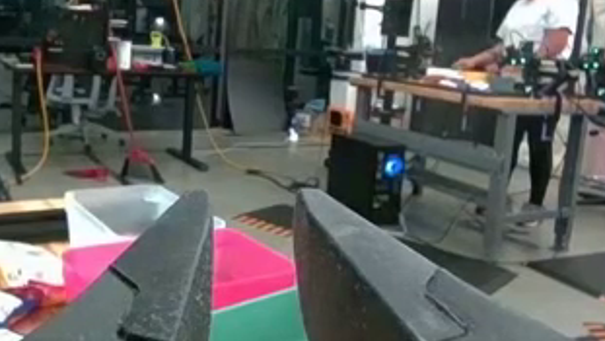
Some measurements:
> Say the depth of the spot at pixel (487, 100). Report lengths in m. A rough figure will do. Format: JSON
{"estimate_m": 3.4}
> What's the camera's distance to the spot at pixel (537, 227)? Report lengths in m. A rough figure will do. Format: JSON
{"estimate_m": 4.2}
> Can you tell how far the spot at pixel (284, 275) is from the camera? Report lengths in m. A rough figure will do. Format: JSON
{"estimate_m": 0.6}
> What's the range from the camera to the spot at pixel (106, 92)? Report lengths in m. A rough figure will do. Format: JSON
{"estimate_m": 5.0}
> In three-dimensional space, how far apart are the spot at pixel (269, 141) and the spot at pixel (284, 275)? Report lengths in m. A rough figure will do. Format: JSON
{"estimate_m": 5.1}
